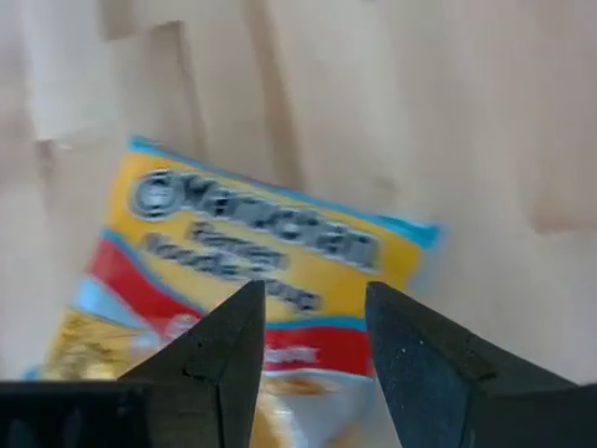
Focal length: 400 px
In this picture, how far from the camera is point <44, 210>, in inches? 7.7 in
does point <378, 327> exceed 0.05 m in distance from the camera yes
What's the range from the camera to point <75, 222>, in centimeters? 19.2 cm
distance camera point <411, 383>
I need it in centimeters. 7.8 cm
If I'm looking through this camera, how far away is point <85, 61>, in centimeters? 20.4 cm
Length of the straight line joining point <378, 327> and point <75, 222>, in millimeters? 163 mm
